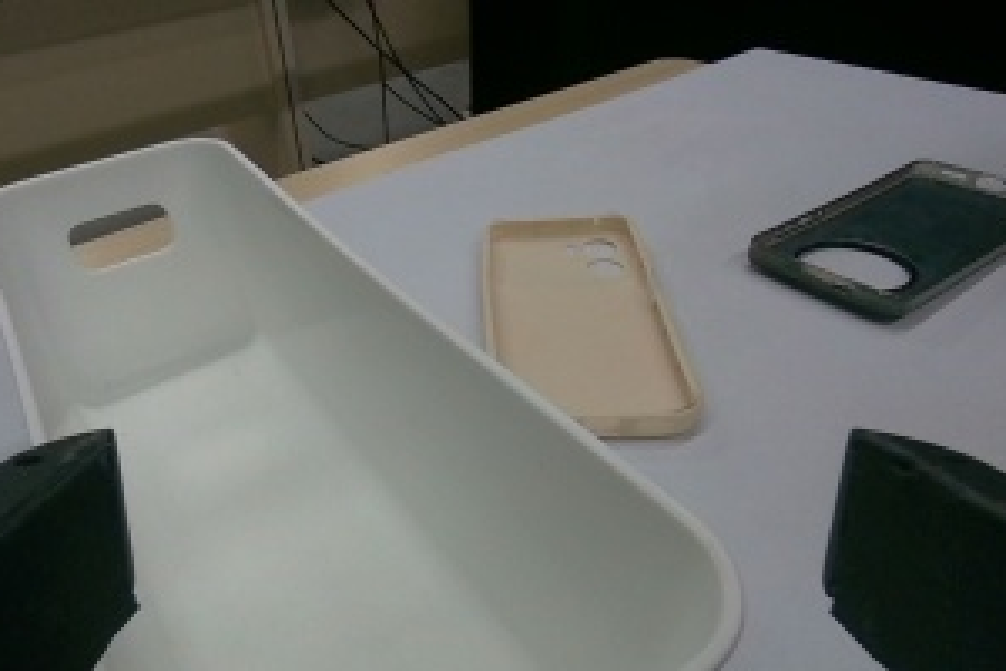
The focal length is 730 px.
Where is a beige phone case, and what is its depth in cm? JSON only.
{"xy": [578, 327], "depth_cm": 34.5}
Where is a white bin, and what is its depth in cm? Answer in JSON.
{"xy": [437, 625], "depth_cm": 22.2}
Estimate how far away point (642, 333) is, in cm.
33.7
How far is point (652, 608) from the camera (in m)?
0.15
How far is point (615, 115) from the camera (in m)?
0.55
